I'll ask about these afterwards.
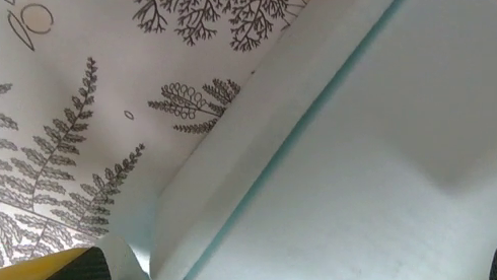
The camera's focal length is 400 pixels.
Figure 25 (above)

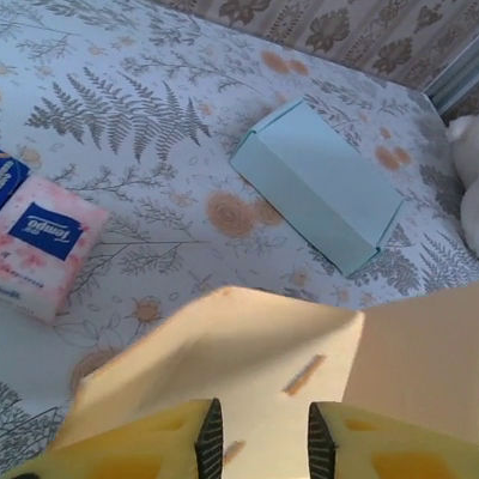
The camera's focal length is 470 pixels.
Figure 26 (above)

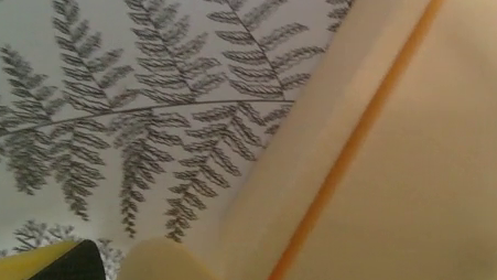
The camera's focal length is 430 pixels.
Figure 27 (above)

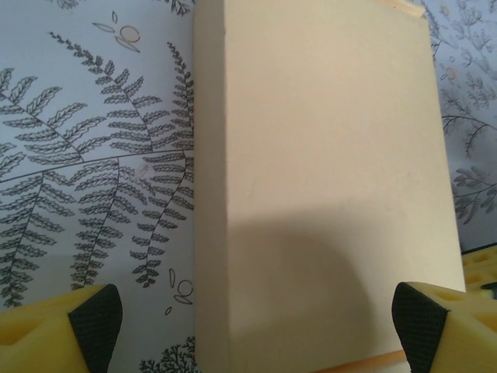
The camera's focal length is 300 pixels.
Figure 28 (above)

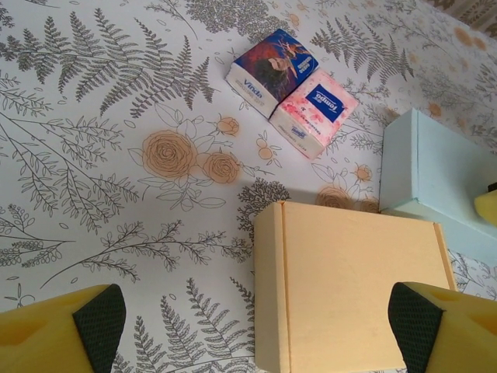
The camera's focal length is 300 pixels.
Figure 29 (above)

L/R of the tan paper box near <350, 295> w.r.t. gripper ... right
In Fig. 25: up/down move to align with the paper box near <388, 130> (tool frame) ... 2.8 centimeters up
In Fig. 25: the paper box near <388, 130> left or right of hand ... right
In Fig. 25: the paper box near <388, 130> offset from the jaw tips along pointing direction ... 1.5 centimeters
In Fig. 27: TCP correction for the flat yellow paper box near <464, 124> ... 3.4 centimeters to the right / 2.6 centimeters up
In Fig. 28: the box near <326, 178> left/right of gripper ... right
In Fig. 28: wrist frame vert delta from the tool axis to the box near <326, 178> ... 2.9 centimeters up
